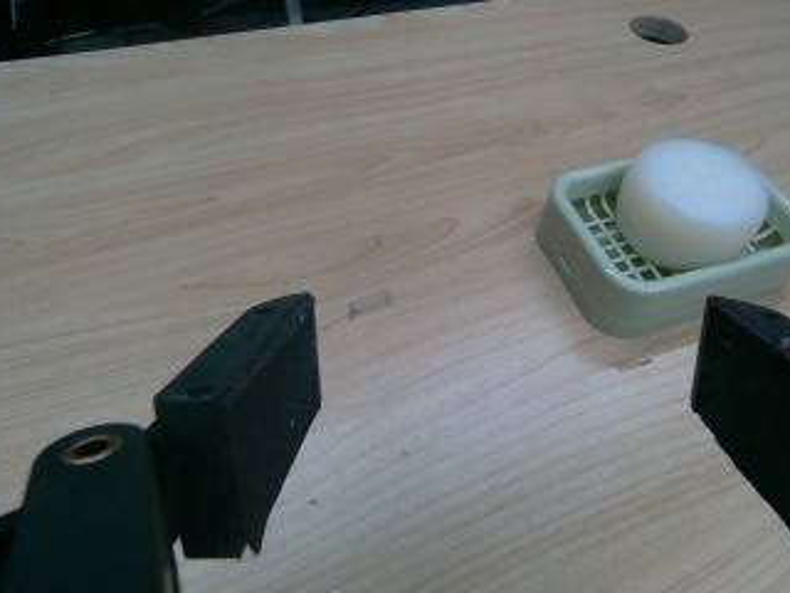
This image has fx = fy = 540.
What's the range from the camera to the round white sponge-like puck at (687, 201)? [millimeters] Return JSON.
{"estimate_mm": 238}
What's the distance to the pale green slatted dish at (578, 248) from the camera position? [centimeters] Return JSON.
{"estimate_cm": 24.9}
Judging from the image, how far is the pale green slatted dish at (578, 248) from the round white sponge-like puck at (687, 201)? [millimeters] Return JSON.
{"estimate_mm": 52}
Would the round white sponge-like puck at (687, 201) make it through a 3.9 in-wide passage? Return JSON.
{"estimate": true}
